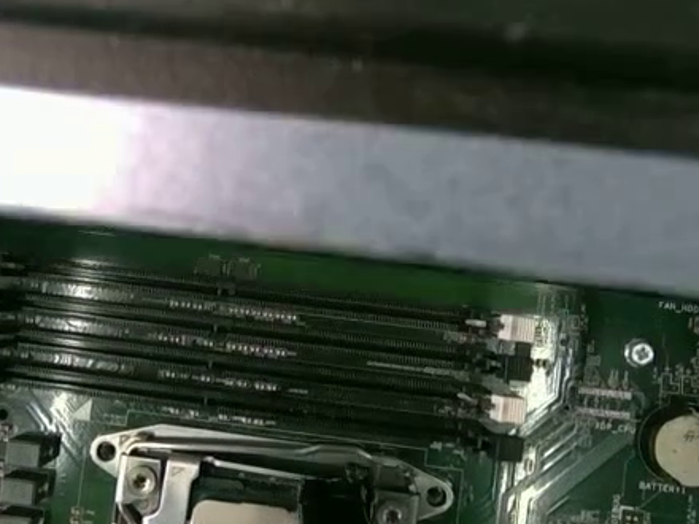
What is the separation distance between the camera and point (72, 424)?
0.579 ft

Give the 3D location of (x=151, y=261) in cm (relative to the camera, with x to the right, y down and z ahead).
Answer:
(-5.8, 0.0, 18.0)

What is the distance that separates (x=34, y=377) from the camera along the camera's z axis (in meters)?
0.17

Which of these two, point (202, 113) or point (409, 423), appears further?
point (409, 423)

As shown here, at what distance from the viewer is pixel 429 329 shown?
0.18 metres

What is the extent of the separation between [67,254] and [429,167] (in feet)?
0.56

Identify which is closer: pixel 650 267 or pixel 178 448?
pixel 650 267

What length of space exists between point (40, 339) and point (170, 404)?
0.139 feet

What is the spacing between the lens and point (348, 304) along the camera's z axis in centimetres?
18.1

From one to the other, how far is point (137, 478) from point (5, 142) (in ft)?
0.53

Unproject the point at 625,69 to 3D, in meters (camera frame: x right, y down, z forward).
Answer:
(0.014, -0.010, 0.032)

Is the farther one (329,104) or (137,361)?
(137,361)

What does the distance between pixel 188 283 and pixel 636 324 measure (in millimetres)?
130

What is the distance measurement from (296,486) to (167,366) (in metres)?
0.05

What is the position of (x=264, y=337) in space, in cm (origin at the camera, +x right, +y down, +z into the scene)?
(-2.4, 2.2, 17.9)

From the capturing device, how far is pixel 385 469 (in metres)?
0.18

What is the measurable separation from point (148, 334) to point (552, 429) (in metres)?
0.12

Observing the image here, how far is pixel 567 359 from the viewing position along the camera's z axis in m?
0.19

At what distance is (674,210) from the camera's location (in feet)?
0.11

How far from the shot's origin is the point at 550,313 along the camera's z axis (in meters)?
0.19

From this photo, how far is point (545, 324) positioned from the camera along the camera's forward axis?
0.612ft
